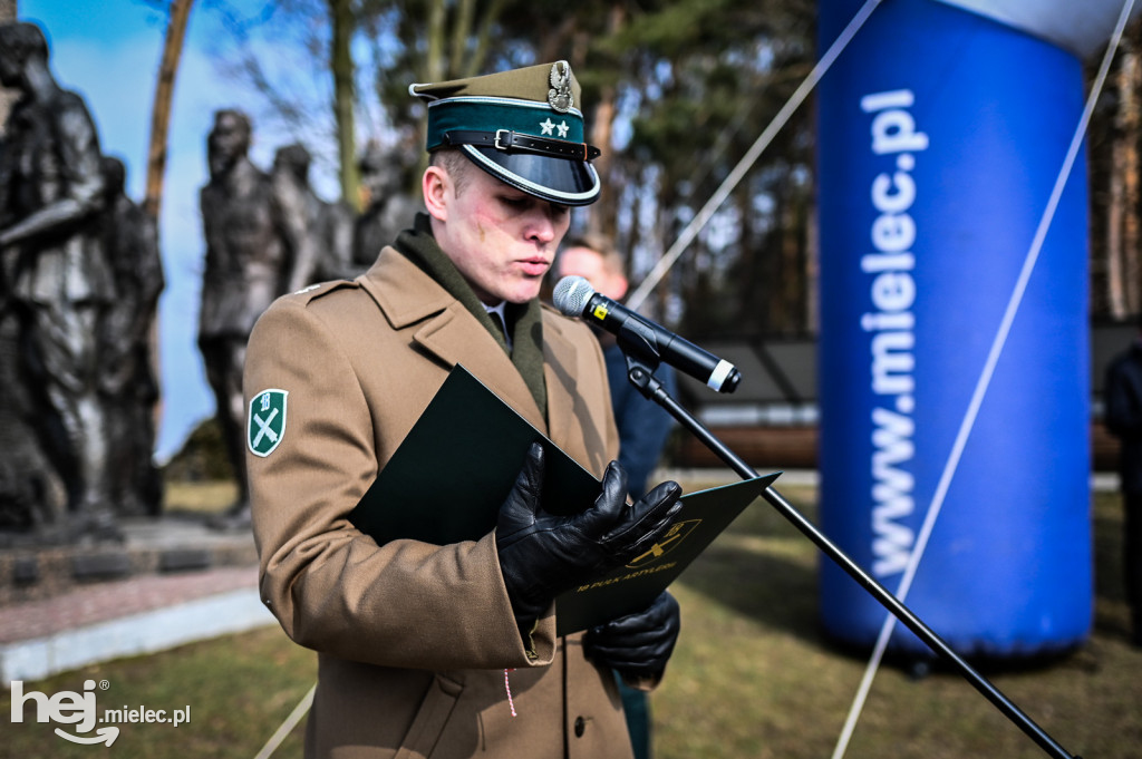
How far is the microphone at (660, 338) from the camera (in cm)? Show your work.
Edges: (554, 287), (740, 382)
True size across the view ≈ 35.4 cm
Size in pixels = √((740 − 554)² + (382 − 287)²) = 209 px
Focal length ≈ 870 px
Distance = focal length × true size ÷ size in pixels = 870 × 35.4 ÷ 209 = 147.4 cm
